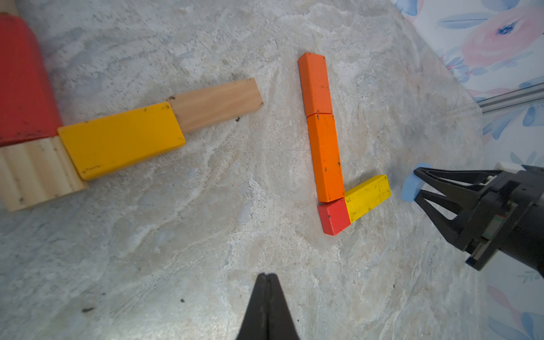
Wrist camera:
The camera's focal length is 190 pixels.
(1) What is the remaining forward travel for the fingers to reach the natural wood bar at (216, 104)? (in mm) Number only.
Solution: 93
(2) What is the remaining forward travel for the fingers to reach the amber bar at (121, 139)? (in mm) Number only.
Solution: 51
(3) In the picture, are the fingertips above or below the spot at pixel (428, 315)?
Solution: above
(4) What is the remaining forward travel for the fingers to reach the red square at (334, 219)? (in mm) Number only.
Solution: 98
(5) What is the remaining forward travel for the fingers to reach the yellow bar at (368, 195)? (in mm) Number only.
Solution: 135
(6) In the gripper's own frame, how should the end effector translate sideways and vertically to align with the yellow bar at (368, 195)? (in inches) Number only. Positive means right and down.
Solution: [4.9, 1.6]
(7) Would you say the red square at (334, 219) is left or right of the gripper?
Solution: right
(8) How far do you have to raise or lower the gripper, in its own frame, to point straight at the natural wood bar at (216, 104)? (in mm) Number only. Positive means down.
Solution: -65
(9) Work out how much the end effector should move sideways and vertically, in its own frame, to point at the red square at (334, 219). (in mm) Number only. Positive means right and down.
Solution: [70, 45]
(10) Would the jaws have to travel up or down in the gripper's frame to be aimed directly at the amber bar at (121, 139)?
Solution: up
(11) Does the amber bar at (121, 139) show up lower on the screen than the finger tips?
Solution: no
